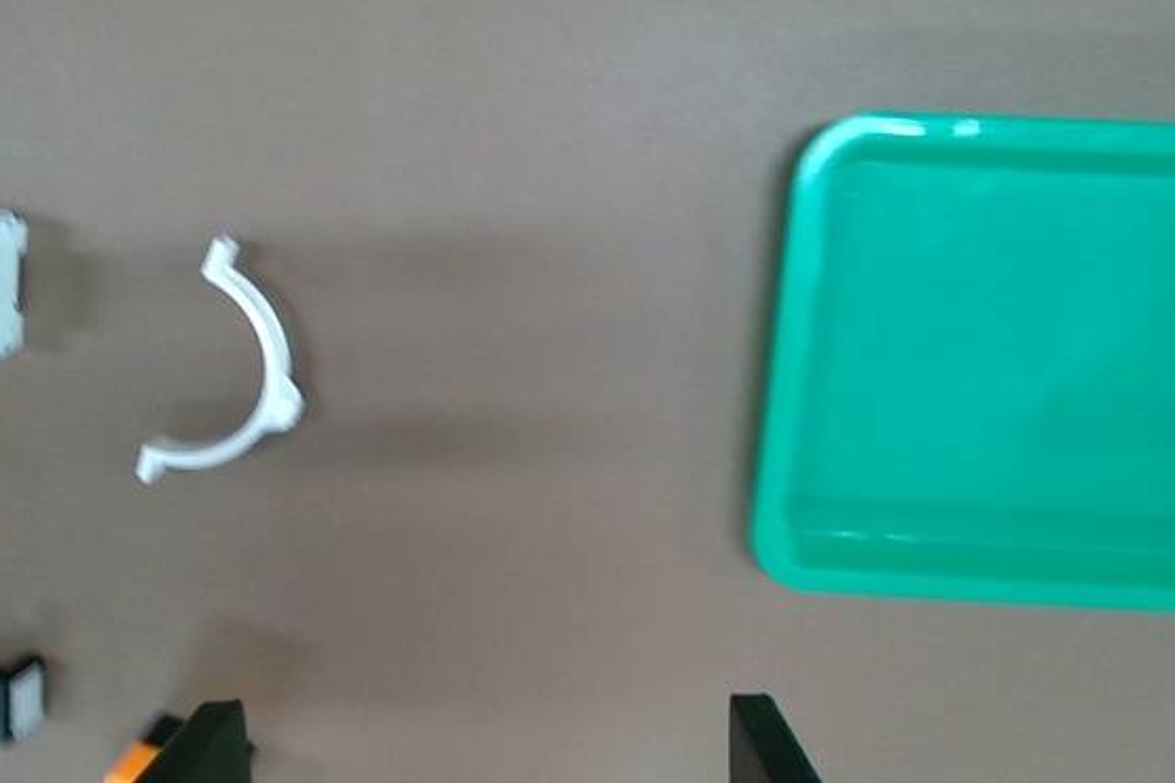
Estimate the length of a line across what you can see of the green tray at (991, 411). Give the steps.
True size ≈ 26.3 cm
Edge pixels: (981, 599), (1002, 116)
Size in the image = √((1002 - 981)² + (599 - 116)²) = 483 px
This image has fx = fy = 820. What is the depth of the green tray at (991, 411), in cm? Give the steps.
Depth = focal length × true size / size in the image = 820 × 26.3 / 483 = 44.7 cm
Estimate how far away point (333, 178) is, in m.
0.446
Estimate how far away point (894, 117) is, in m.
0.403
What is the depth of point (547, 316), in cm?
46.2
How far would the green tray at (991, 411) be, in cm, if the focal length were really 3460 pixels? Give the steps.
Depth = focal length × true size / size in the image = 3460 × 26.3 / 483 = 188.4 cm
